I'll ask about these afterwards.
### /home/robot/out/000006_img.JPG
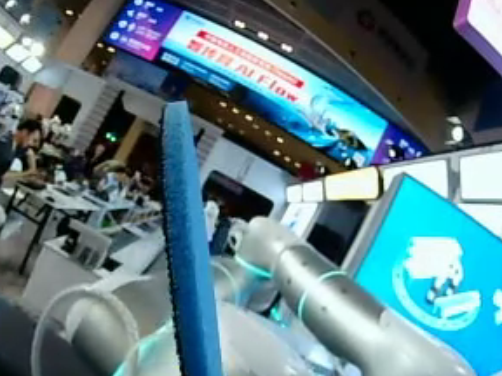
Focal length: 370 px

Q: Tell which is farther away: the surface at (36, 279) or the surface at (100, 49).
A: surface at (100, 49)
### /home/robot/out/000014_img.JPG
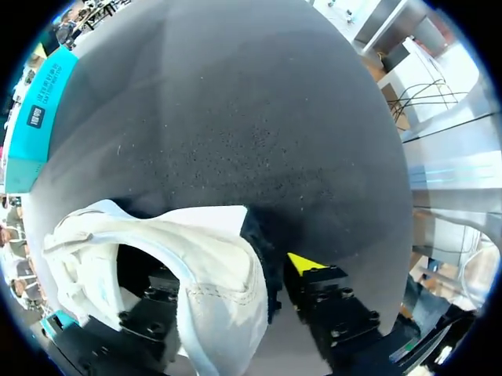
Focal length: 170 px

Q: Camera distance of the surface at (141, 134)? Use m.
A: 0.15
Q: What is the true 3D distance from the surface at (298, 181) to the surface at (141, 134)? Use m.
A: 0.17
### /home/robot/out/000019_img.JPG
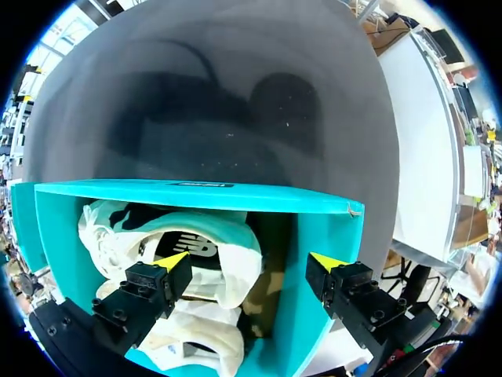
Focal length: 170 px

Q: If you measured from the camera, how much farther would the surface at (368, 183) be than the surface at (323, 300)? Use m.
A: 0.15
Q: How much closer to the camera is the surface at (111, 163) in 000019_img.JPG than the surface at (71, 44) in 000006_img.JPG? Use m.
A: 6.28
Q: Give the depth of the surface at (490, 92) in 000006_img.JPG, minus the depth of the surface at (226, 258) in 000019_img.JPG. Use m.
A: 4.62
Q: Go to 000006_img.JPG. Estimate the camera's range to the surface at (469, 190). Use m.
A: 3.35
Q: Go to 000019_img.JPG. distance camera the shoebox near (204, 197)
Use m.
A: 0.08
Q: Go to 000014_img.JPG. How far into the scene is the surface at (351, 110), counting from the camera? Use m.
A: 0.15
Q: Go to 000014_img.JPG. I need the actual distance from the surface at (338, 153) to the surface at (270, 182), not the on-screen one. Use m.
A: 0.08
